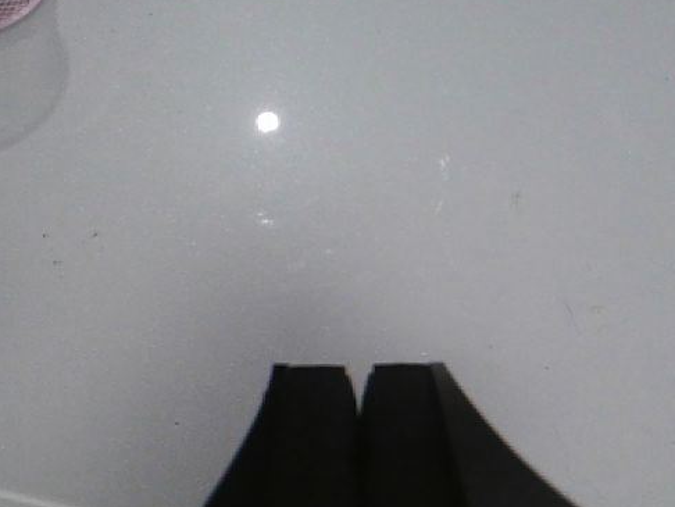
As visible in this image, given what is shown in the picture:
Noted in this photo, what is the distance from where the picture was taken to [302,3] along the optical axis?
0.375 metres

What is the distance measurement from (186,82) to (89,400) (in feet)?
0.544

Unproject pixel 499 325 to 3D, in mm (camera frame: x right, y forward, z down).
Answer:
(72, 304, 32)

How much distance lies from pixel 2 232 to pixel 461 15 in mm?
259

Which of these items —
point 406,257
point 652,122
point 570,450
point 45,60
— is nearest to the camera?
point 570,450

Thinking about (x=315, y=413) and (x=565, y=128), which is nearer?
(x=315, y=413)

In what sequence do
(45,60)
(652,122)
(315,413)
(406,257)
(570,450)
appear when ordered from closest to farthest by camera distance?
(315,413), (570,450), (406,257), (652,122), (45,60)

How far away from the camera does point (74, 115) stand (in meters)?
0.352

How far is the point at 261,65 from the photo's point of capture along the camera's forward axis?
36.0 cm

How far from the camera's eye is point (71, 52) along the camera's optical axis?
0.367 metres

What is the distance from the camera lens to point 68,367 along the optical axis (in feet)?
0.997

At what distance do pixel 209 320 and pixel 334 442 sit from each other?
0.736ft

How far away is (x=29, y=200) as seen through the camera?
0.335 m

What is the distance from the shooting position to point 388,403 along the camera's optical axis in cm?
10.5

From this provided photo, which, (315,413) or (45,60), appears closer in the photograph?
(315,413)

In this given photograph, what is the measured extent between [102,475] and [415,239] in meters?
0.169

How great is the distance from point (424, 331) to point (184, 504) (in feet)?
0.402

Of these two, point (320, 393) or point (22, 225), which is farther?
point (22, 225)

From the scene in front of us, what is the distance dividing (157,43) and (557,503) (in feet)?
1.130

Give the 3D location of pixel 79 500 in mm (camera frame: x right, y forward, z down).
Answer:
(-104, 284, 100)

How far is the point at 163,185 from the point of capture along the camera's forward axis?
0.335 m

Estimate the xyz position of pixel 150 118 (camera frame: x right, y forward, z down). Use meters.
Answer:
(-0.095, 0.350, -0.069)

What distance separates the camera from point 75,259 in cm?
32.3
